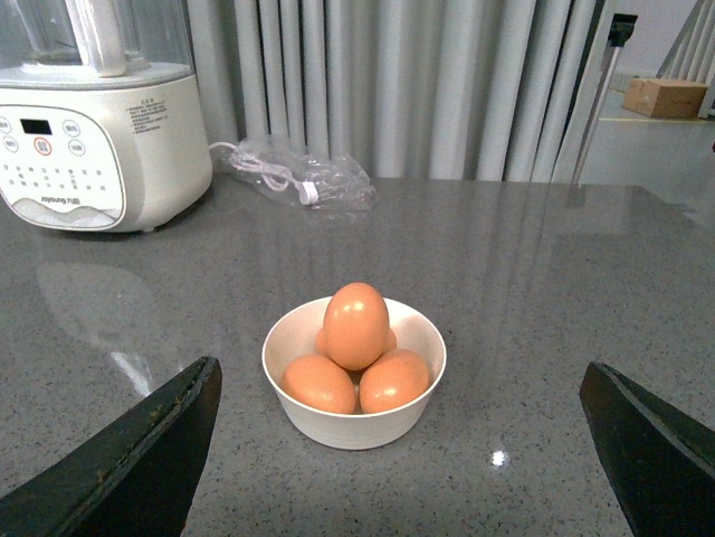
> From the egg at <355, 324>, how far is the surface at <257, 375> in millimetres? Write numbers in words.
one hundred six millimetres
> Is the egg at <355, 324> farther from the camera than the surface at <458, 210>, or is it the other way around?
the surface at <458, 210>
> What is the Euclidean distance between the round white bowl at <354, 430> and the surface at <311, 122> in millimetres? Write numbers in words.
five hundred fifty-eight millimetres
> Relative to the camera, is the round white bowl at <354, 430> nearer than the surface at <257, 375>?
yes
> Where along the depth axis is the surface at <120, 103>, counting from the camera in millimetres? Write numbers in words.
four hundred forty-eight millimetres
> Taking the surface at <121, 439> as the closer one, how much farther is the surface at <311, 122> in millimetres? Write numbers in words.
six hundred twenty-nine millimetres
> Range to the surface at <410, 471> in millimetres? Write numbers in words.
two hundred sixty-five millimetres
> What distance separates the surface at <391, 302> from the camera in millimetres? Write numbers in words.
three hundred forty millimetres
